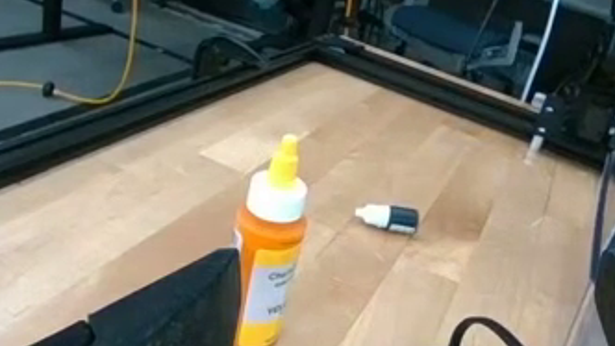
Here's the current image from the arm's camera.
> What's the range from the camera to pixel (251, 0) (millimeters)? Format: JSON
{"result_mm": 3589}
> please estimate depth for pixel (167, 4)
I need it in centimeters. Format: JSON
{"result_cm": 390.1}
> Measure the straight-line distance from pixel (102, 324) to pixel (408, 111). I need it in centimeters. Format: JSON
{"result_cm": 67.8}
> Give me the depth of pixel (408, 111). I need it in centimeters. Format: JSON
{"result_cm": 73.3}
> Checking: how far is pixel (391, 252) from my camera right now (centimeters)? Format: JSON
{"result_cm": 45.3}
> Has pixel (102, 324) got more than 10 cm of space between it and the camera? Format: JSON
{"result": false}
